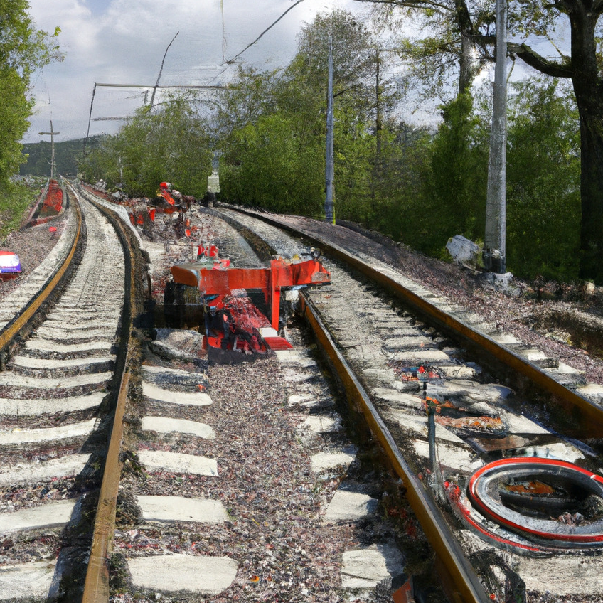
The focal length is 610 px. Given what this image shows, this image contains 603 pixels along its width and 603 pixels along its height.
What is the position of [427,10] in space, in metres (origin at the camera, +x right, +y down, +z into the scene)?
(3.17, -7.33, 15.44)

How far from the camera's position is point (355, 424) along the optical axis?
4.31m

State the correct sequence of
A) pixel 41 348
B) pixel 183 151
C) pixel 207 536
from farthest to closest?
1. pixel 183 151
2. pixel 41 348
3. pixel 207 536

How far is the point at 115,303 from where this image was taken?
8.39 m

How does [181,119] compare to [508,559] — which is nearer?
[508,559]

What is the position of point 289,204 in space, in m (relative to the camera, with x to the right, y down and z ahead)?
(-0.54, -4.17, 26.14)

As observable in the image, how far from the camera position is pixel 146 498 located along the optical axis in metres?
3.20

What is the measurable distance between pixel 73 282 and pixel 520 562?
892 cm

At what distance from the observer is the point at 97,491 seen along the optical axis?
325 cm

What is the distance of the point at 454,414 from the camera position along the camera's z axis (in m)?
4.58

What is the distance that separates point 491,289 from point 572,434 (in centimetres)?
538

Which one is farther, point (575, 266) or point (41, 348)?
point (575, 266)

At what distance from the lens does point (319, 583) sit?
267 cm

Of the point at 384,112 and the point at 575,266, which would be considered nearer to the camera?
the point at 575,266

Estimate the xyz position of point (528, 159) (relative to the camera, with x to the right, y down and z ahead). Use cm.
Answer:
(517, -323, 1401)

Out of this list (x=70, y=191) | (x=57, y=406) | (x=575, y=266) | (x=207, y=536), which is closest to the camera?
(x=207, y=536)

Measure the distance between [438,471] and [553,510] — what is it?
731 millimetres

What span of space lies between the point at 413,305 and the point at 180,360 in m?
3.22

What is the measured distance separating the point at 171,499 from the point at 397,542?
120 cm

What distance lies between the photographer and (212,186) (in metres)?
20.3

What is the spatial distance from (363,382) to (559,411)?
148 centimetres

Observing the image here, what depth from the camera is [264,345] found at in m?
6.35

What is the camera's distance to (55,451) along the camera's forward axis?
3860 mm
